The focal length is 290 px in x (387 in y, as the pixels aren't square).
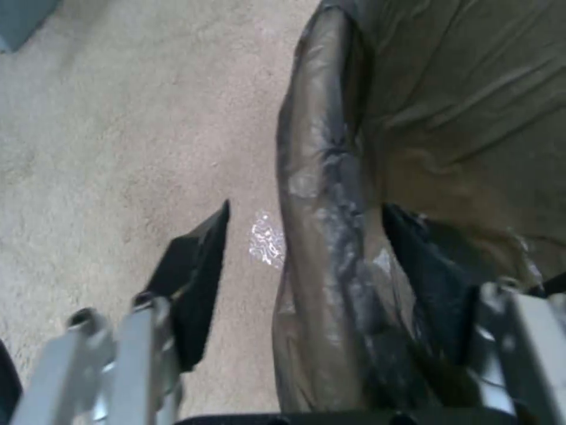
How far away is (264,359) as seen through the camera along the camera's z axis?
31.5 cm

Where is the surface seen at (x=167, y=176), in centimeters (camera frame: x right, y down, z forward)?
(-14.4, -3.8, 36.9)

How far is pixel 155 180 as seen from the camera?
36.5 centimetres

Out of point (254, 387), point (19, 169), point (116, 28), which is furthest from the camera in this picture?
point (116, 28)

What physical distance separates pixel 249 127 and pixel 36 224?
0.27 m

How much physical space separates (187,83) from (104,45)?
13.1cm

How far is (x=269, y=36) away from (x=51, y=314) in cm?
40.1

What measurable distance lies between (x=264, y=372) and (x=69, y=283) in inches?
8.86

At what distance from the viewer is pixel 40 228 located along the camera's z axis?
33.2 centimetres

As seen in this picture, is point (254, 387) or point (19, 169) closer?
point (254, 387)

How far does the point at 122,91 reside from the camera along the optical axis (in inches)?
15.78

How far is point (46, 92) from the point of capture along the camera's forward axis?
38.7cm

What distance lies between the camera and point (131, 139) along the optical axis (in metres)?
0.38

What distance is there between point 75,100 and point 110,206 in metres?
0.14

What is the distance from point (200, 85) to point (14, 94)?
238mm

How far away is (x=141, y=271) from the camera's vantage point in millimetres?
330

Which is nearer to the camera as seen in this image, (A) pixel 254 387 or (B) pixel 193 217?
(A) pixel 254 387

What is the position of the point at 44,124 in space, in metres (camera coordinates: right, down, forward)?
(-0.307, -0.089, 0.373)

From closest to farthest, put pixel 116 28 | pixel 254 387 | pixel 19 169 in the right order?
1. pixel 254 387
2. pixel 19 169
3. pixel 116 28

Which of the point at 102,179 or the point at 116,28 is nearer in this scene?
the point at 102,179

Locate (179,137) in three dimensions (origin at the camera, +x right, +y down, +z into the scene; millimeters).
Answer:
(-136, -79, 388)

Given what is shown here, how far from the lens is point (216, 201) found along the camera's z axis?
365mm

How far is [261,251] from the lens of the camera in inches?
13.77
